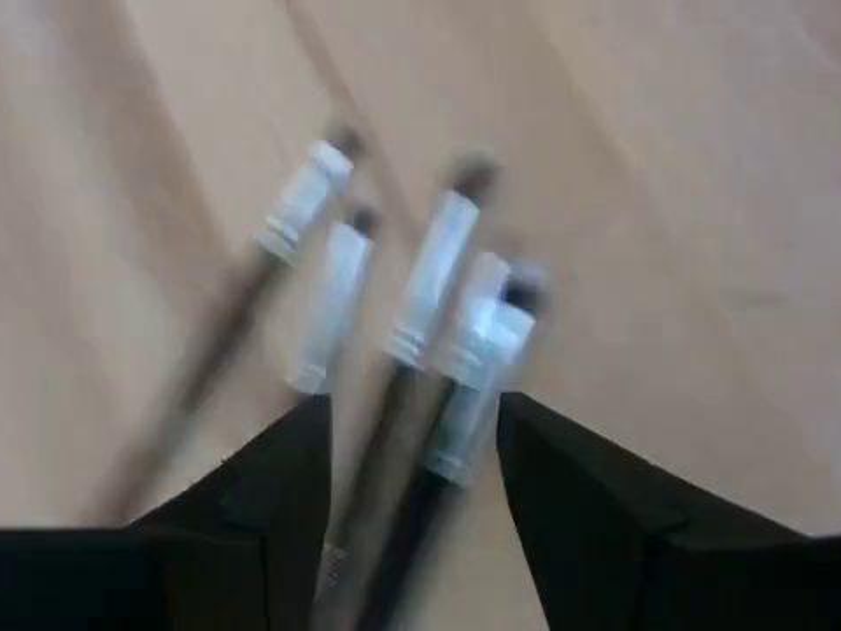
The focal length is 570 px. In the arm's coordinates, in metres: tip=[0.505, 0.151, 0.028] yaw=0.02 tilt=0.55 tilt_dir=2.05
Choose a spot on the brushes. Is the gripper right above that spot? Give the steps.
Brushes: at (396, 333)
Spot straight below the gripper: (425, 411)
Error right in the image ~ -0.007 m
Error up in the image ~ 0.017 m
Image right, in the arm's axes = (cos(yaw), sin(yaw)) = (cos(0.02), sin(0.02)) = (1.000, 0.020)
Image up, in the arm's axes = (-sin(yaw), cos(yaw)) = (-0.020, 1.000)
Move = error right * image right + error up * image up = -0.007 * (1.000, 0.020) + 0.017 * (-0.020, 1.000) = (-0.007, 0.017) m
New position = tip + move = (0.505, 0.151) + (-0.007, 0.017) = (0.498, 0.168) m
Distance to move = sqrt((-0.007)**2 + 0.017**2) = 0.018 m
Lined up (within 0.02 m)? 0.018 < 0.02, so yes
